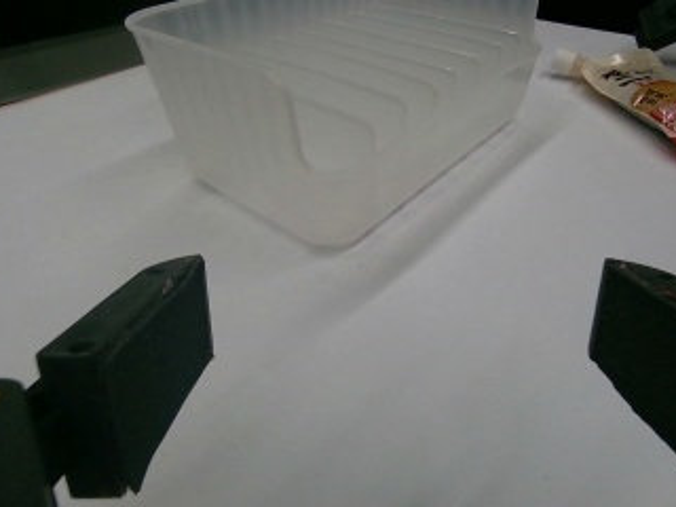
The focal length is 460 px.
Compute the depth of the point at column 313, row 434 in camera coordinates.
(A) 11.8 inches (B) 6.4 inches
B
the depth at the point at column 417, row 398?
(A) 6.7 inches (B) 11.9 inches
A
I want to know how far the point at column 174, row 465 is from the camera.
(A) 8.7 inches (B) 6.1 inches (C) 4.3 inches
B
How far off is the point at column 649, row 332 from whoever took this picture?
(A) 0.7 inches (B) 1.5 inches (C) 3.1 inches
C
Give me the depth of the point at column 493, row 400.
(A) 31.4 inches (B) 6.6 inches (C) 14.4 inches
B
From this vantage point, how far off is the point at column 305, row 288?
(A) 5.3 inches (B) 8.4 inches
B
